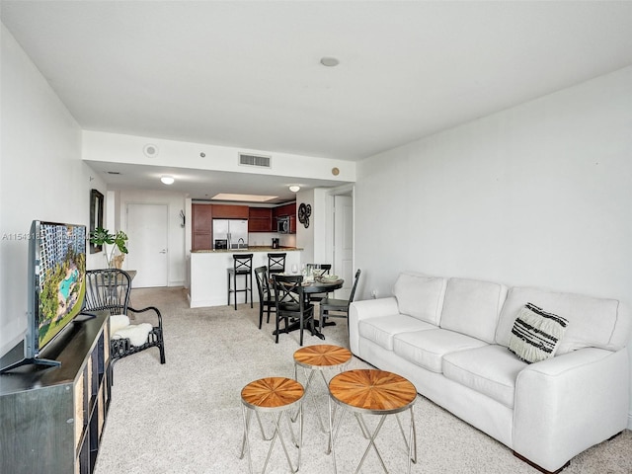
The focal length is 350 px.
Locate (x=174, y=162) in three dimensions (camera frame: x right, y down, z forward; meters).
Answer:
(-1.80, -0.95, 4.42)

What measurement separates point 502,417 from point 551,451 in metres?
0.30

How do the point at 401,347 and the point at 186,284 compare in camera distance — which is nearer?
the point at 401,347

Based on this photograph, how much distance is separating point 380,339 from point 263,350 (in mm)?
1436

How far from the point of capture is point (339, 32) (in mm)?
1993

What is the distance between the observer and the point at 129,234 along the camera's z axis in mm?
8133

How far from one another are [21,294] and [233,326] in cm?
303

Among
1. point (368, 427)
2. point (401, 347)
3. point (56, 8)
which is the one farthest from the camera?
point (401, 347)

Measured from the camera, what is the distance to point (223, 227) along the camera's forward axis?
916 centimetres

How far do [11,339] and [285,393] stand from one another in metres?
1.63

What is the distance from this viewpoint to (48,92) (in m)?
2.69

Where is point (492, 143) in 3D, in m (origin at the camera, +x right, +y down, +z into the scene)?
(1.71, -0.90, 3.37)

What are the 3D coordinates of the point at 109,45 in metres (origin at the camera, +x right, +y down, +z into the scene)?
(-1.28, -1.18, 2.15)

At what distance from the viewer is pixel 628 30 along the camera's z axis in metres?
1.97

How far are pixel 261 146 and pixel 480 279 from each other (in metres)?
3.13

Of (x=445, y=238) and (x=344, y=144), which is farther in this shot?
(x=344, y=144)

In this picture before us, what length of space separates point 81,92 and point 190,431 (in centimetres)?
279

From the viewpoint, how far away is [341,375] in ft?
7.04

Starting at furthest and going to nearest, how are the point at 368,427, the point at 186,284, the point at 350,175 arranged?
the point at 186,284, the point at 350,175, the point at 368,427

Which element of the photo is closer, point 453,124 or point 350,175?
point 453,124

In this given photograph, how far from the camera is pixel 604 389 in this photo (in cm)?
217

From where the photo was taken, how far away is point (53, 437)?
1.45 m

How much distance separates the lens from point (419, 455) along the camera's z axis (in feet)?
6.96
